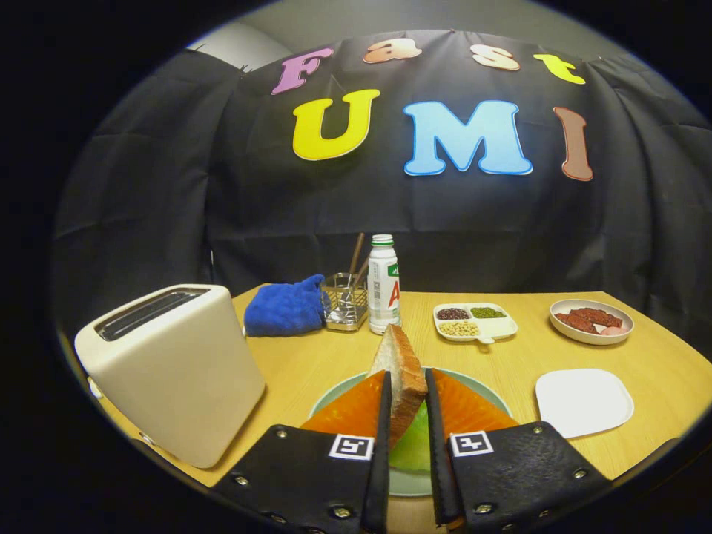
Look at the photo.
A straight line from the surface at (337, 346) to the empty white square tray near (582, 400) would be 40.9cm long.
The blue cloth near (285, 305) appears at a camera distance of 48.9cm.
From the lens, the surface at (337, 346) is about 42.0cm away.
